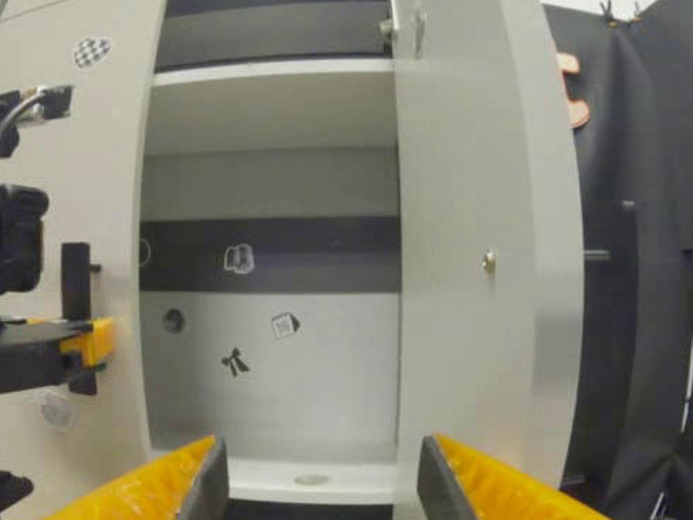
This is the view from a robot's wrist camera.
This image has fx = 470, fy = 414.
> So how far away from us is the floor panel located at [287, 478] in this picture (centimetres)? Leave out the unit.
41.9
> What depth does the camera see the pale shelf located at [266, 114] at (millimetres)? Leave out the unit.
492
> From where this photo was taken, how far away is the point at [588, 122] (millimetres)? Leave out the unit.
909
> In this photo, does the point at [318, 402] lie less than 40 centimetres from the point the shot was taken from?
No
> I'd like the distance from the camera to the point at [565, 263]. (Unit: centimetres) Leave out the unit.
10.0
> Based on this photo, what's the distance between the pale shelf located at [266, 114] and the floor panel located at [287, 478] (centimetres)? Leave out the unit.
45.4
